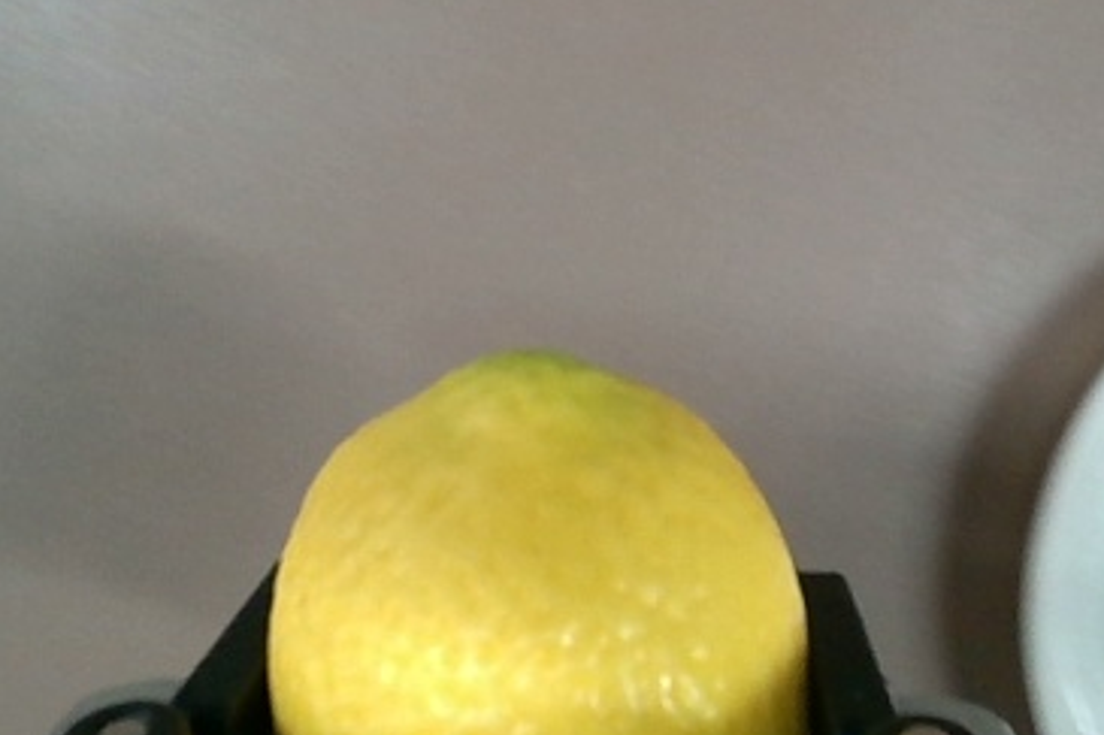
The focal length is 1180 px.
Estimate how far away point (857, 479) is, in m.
0.30
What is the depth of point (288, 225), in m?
0.28
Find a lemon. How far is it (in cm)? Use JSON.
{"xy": [539, 624], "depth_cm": 11.3}
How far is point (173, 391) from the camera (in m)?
0.28
